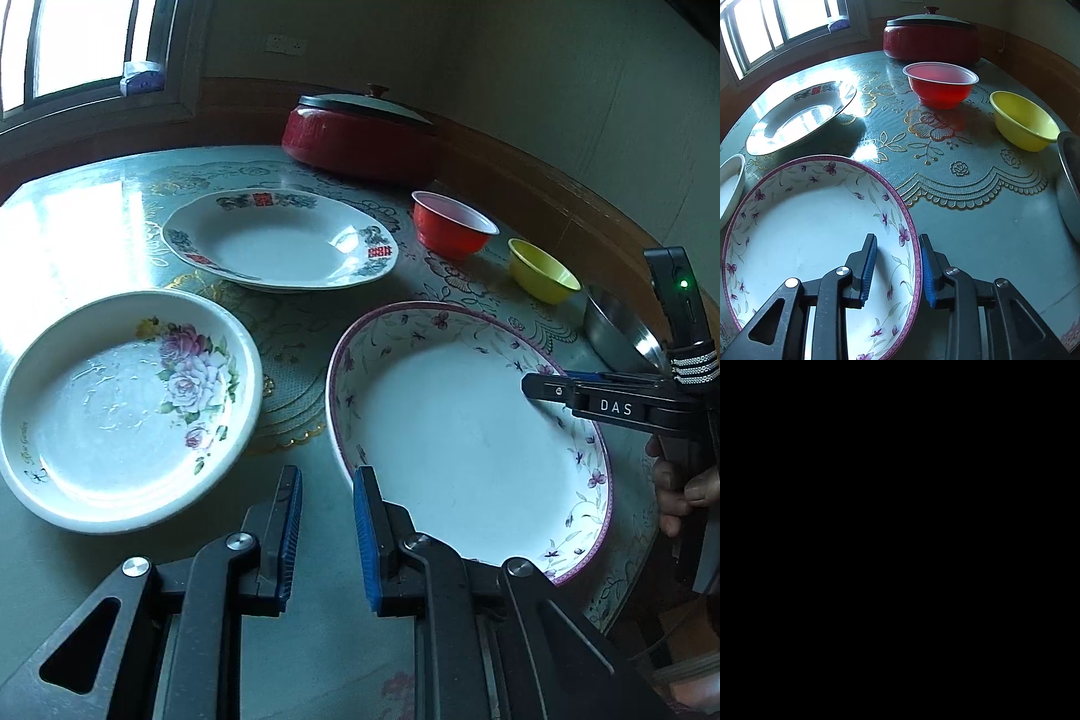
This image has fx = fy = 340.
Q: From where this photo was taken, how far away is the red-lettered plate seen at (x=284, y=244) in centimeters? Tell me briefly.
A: About 30.9 cm from the camera.
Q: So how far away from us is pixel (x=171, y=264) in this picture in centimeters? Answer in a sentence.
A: It's about 26.0 cm away.
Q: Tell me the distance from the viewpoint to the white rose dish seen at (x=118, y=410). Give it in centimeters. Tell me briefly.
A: Somewhere near 14.7 cm.
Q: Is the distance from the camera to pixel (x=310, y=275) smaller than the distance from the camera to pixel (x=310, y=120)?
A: Yes
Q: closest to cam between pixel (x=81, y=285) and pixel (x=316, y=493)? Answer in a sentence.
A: Pixel (x=316, y=493) is in front.
